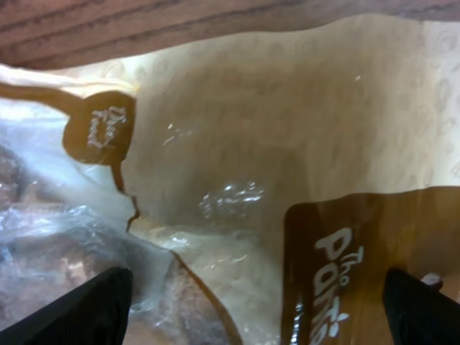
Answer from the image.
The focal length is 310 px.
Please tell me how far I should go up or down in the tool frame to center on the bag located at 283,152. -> Up: 3.8 cm
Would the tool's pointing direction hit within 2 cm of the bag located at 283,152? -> No
